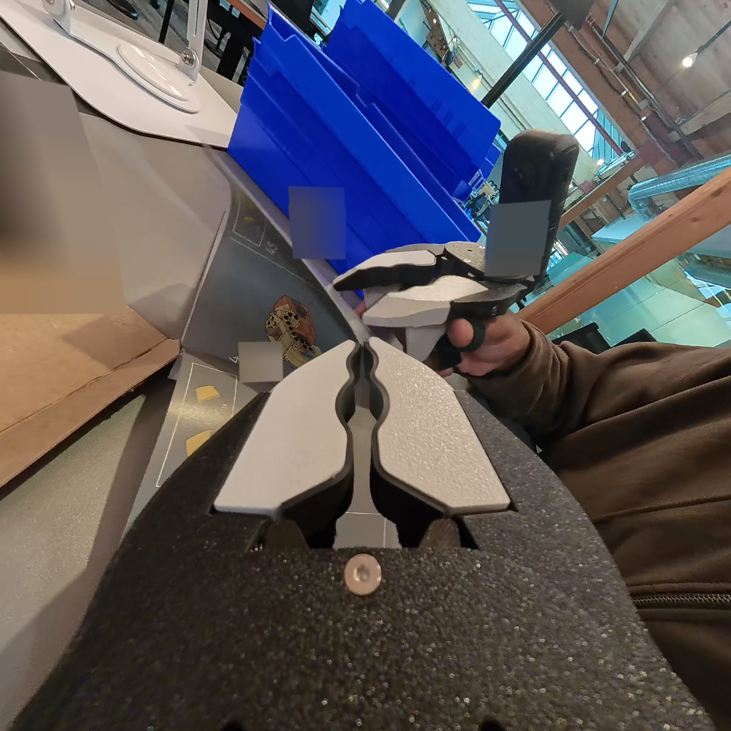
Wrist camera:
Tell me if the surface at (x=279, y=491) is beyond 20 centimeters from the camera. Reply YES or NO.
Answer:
NO
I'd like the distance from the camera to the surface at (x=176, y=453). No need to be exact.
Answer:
About 12 centimeters from the camera.
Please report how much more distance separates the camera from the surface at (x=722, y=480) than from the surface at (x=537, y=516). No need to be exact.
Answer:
The surface at (x=722, y=480) sits 18 centimeters further back.
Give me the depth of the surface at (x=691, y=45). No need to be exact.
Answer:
Its depth is about 346 centimeters.
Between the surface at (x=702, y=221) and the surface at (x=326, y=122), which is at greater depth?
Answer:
The surface at (x=702, y=221) is the farther one.
